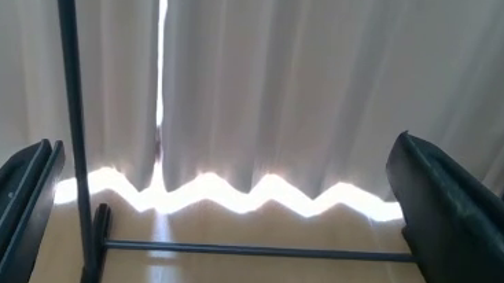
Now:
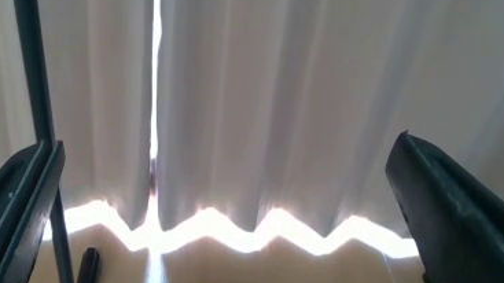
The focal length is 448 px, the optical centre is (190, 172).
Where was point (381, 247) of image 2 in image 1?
[365, 211]
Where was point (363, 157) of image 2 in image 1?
[346, 123]
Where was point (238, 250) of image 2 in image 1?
[235, 211]
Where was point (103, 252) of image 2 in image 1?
[113, 209]
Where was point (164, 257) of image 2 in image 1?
[168, 216]
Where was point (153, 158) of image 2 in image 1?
[158, 130]
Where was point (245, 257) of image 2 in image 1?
[241, 217]
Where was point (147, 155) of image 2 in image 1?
[153, 127]
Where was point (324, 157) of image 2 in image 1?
[312, 123]
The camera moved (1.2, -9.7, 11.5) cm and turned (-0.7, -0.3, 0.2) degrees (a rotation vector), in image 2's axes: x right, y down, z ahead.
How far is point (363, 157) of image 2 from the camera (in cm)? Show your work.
Same point in image 1: (346, 123)
Lens distortion: small
Without the rotation = (346, 123) rotated by (0.7, 0.3, -0.2) degrees = (349, 117)
Disparity in y = 117 - 157 = -40 px
Pixels from centre = 117 - 172 = -55 px
Depth = (focal length * move down - pixels from centre * move ahead) / disparity = (448 * (-9.7) - (-55) * 11.5) / (-40) = (-4345.6 - (-632.5)) / (-40) = -3713.1 / (-40) = 92.8 cm
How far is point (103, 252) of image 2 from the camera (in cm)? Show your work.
Same point in image 1: (113, 209)
Lens distortion: small
Without the rotation = (113, 209) rotated by (0.7, 0.3, -0.2) degrees = (116, 204)
Disparity in y = 204 - 252 = -48 px
Pixels from centre = 204 - 172 = 32 px
Depth = (focal length * move down - pixels from centre * move ahead) / disparity = (448 * (-9.7) - 32 * 11.5) / (-48) = (-4345.6 - 368) / (-48) = -4713.6 / (-48) = 98.2 cm
